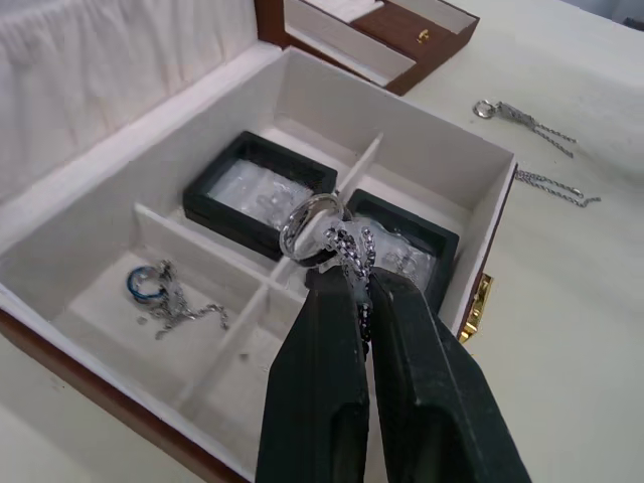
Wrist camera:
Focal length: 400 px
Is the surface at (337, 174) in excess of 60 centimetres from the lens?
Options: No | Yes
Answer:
No
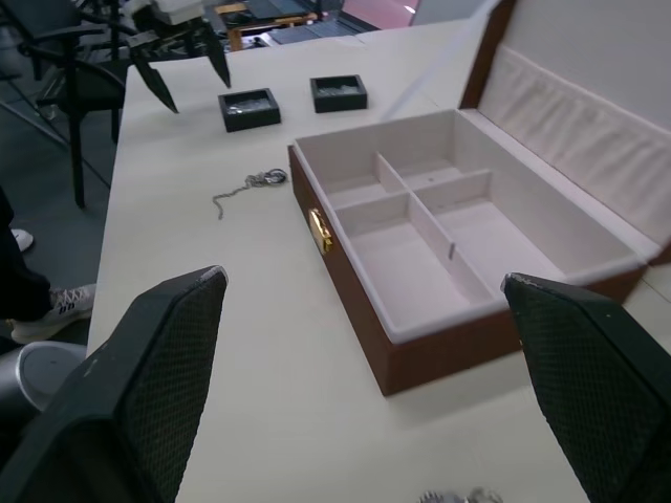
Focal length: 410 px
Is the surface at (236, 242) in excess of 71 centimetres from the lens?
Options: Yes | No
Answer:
No
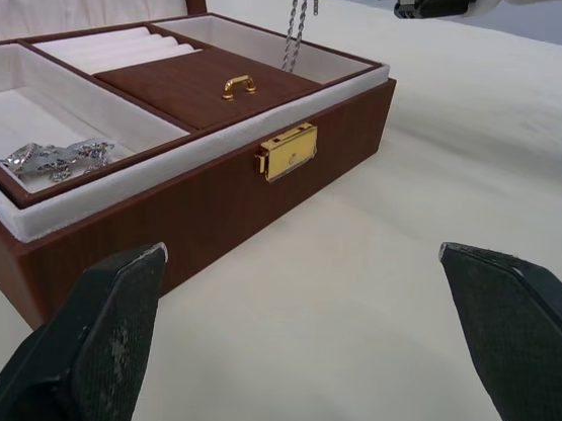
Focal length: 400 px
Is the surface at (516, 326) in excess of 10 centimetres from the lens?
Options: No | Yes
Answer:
No
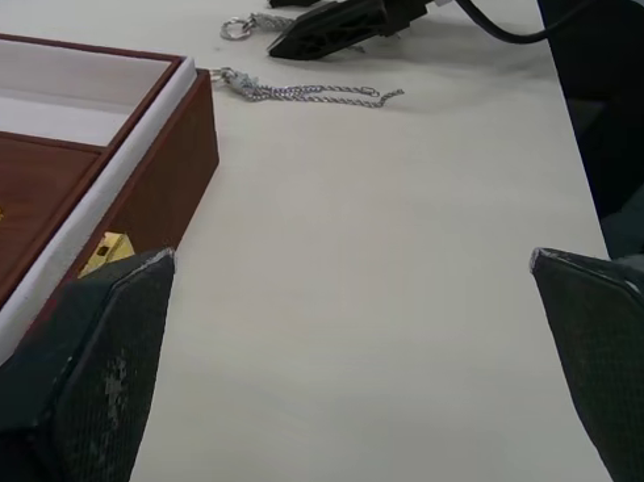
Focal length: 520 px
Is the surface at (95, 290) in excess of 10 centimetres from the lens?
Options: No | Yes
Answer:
No
